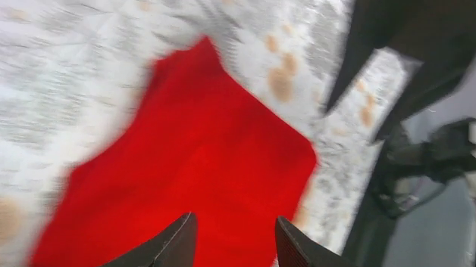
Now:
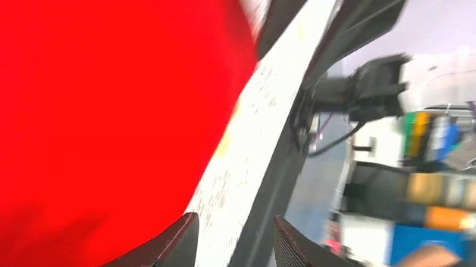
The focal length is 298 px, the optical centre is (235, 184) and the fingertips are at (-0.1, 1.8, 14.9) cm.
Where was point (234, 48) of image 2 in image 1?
[292, 157]
